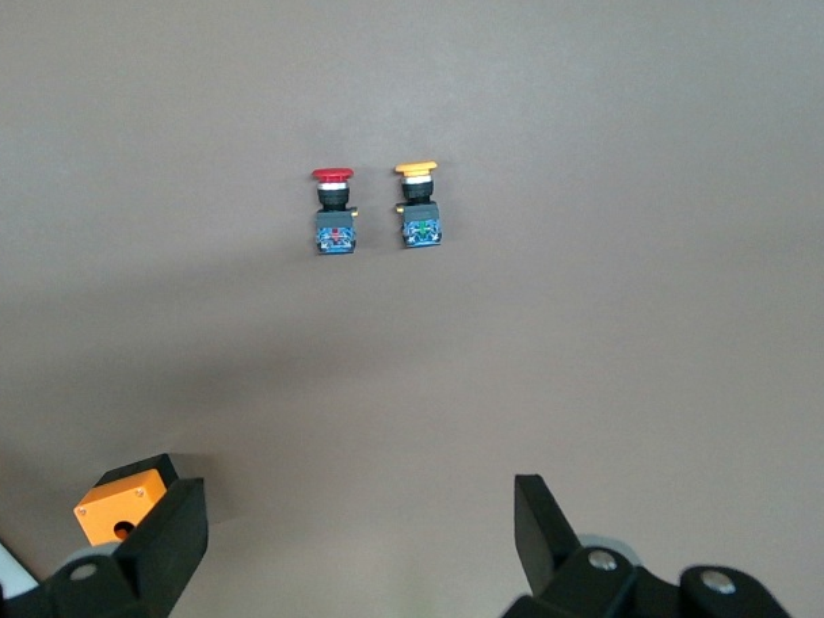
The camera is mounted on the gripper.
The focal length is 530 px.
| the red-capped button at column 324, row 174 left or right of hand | left |
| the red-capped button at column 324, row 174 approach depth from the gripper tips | 32.6 centimetres |
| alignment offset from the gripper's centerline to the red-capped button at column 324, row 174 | 4.9 centimetres left, 13.2 centimetres up |
